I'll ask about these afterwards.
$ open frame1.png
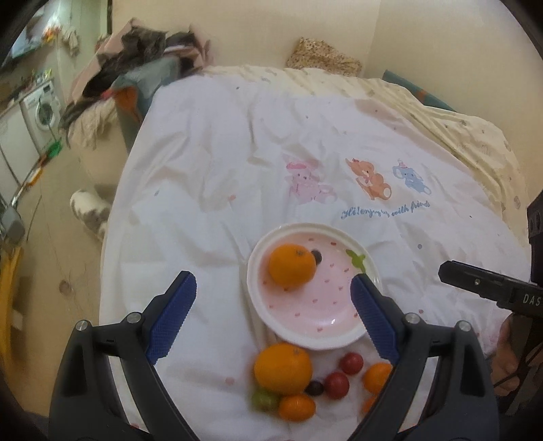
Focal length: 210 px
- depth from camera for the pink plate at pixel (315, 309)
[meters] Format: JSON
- {"result_m": 0.265}
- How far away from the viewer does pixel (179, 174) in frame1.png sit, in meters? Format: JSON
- {"result_m": 0.352}
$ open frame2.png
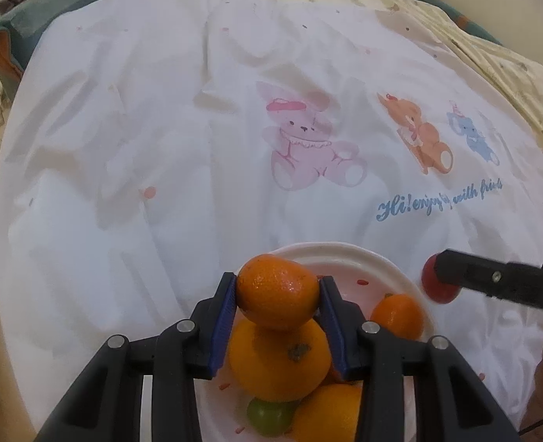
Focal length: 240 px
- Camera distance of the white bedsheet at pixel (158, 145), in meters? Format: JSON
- {"result_m": 0.194}
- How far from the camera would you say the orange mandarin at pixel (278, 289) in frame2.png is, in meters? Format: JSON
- {"result_m": 0.100}
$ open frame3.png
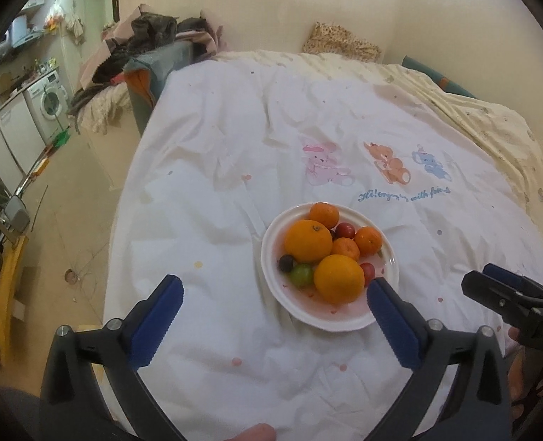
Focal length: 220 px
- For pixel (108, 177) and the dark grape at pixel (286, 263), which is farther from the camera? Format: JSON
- {"result": "pixel (108, 177)"}
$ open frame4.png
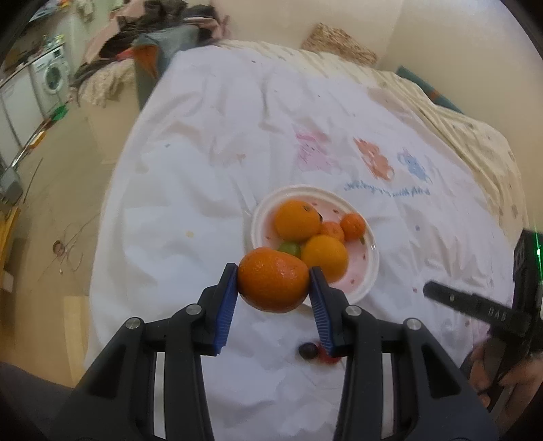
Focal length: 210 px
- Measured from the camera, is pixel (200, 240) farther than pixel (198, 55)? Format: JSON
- {"result": false}
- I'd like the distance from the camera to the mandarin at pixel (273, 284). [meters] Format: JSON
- {"result_m": 0.098}
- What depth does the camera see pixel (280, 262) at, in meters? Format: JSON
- {"result_m": 0.104}
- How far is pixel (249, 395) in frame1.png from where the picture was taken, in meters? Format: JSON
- {"result_m": 0.171}
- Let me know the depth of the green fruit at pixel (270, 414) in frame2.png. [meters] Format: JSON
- {"result_m": 0.116}
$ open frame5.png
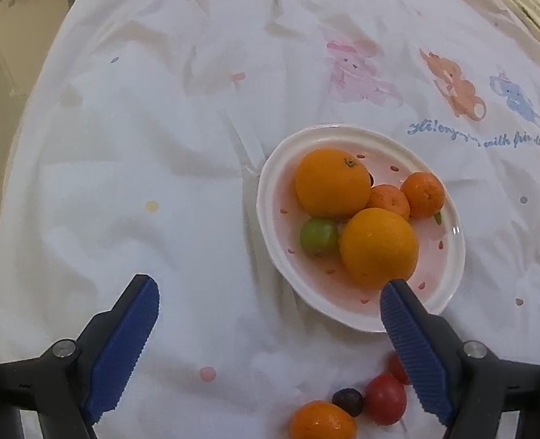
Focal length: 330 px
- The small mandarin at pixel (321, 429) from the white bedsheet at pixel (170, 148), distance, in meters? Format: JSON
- {"result_m": 0.237}
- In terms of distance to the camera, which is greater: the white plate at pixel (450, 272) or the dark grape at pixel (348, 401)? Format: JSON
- {"result": "white plate"}
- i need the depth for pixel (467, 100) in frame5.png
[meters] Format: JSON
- {"result_m": 0.400}
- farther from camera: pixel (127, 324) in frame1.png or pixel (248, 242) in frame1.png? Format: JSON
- {"result": "pixel (248, 242) in frame1.png"}
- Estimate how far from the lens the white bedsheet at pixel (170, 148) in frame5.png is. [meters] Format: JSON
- {"result_m": 0.264}
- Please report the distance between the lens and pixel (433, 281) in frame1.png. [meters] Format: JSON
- {"result_m": 0.298}
